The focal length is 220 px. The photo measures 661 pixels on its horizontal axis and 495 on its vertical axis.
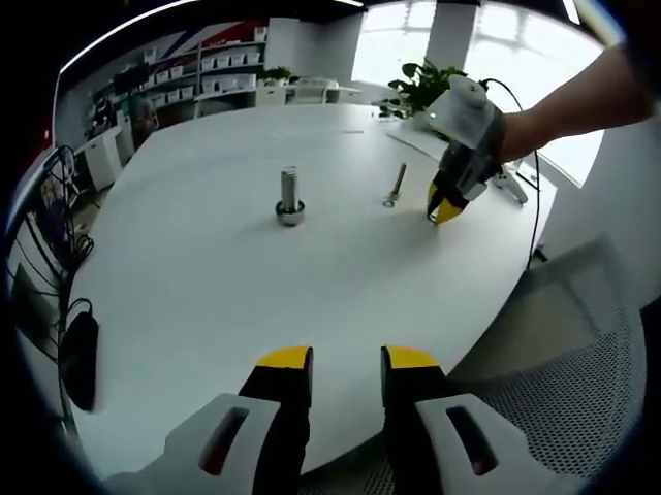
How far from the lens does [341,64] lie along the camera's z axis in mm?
3369

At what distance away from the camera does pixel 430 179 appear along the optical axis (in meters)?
0.422

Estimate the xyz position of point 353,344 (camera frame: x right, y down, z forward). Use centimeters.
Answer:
(0.9, 7.7, 16.7)

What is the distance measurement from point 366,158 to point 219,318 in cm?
42.0

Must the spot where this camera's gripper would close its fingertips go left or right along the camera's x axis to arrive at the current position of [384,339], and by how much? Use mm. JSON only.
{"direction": "right", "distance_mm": 39}

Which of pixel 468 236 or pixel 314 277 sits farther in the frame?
pixel 468 236

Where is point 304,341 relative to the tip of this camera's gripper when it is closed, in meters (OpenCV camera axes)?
(-0.028, 0.023, 0.039)

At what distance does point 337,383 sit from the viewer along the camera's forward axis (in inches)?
5.64

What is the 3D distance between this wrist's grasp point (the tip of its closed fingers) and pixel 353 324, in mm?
59

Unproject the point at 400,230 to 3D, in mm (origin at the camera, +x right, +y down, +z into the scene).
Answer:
(76, -27, 281)

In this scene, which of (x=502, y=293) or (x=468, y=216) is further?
(x=468, y=216)

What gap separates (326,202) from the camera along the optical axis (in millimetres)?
302

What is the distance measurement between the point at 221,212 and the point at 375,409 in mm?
285

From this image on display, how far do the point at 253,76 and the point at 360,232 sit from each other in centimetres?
345.6

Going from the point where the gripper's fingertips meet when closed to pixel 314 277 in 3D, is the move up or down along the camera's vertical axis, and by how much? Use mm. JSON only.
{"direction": "up", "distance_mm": 24}

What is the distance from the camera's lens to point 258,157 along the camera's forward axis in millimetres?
396

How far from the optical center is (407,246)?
26.0 centimetres

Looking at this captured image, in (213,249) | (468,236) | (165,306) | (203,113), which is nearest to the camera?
(165,306)

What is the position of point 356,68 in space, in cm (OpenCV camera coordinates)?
(29.6, -378.1, 336.5)

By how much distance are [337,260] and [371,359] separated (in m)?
0.108

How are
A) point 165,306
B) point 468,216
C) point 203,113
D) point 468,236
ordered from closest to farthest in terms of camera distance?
point 165,306 → point 468,236 → point 468,216 → point 203,113

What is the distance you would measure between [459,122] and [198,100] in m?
3.341

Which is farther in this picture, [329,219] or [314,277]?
[329,219]

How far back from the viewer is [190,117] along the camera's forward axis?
3019 millimetres

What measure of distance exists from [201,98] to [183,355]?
3.325m

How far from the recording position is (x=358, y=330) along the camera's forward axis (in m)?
0.178

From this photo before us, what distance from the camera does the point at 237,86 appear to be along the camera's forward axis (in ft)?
7.248
